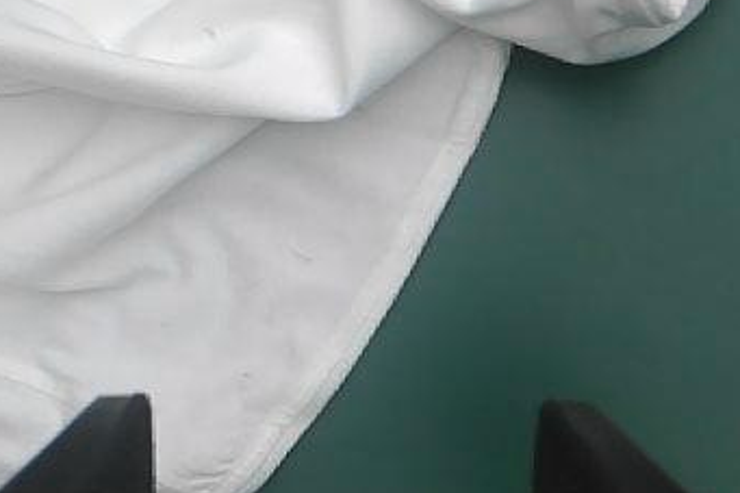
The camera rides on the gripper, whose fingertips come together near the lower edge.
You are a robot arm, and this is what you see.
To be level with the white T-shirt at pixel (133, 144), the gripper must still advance 24.5 cm.
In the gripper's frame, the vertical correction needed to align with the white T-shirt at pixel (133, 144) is 4.1 cm down.
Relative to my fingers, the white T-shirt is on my left.
